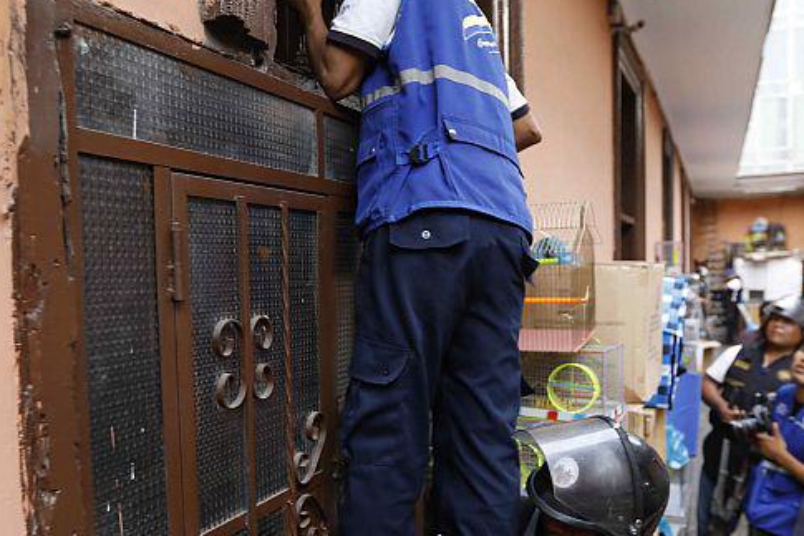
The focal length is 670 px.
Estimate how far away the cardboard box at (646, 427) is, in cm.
337.5
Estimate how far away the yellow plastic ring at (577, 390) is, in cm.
250.0
